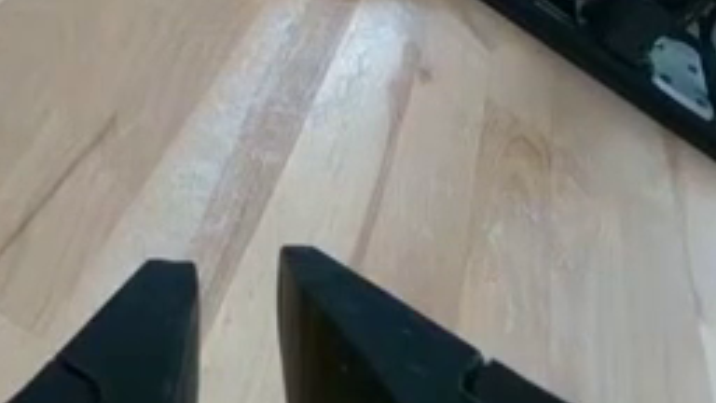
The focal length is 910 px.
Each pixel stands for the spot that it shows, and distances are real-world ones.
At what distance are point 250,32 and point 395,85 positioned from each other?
93 mm

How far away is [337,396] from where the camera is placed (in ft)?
0.281

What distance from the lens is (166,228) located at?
0.329 meters

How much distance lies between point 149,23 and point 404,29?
19.6 cm

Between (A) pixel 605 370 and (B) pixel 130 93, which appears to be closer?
(B) pixel 130 93

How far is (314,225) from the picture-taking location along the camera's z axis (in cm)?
38.5

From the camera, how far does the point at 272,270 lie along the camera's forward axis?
35.1cm

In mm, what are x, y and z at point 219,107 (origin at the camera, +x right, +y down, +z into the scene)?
(-62, -41, 399)

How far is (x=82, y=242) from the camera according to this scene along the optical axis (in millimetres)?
300

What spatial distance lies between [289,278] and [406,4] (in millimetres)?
505

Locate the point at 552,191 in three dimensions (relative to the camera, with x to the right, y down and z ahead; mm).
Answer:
(102, -7, 533)

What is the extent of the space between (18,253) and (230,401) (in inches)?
3.31

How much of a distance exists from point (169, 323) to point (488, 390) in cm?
2.8

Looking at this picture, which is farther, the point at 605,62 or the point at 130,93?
the point at 605,62

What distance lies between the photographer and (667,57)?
708 millimetres

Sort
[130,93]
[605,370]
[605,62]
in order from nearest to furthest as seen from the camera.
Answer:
[130,93] → [605,370] → [605,62]

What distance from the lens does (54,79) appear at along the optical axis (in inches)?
13.51

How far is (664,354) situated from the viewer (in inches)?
19.13

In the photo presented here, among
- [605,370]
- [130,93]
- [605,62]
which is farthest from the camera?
[605,62]

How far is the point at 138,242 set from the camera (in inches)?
12.45

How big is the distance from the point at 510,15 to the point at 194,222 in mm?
391

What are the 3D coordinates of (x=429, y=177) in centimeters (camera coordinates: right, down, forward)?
(3.2, -1.2, 46.5)
